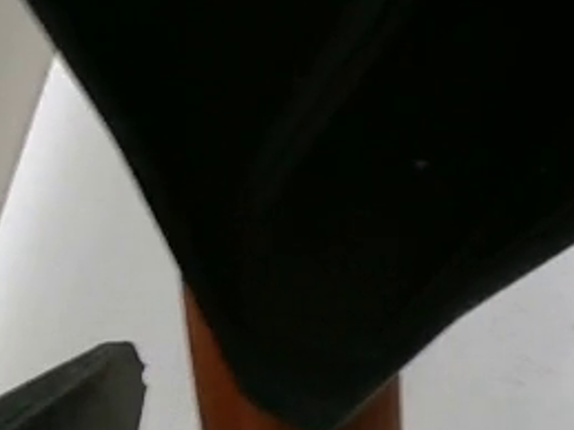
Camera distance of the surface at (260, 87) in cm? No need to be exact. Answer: 8 cm.
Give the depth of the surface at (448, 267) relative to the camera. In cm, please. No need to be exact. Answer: 9 cm.
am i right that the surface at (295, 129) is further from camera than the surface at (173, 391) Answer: No.
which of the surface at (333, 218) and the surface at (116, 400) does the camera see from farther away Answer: The surface at (116, 400).
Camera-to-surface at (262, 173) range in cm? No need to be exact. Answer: 9 cm.
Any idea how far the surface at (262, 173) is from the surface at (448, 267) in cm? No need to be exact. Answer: 2 cm.
